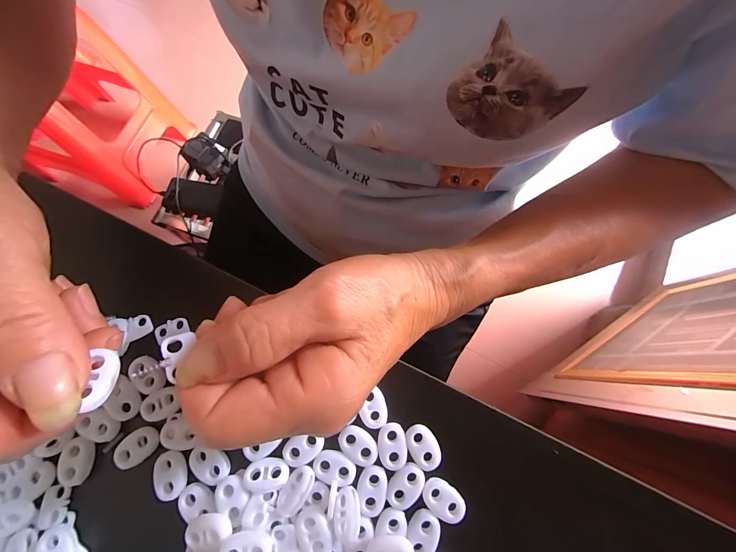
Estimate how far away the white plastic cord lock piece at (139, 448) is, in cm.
16.4
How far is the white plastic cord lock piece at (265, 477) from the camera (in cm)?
15.9
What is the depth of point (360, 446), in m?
0.161
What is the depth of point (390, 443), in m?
0.162
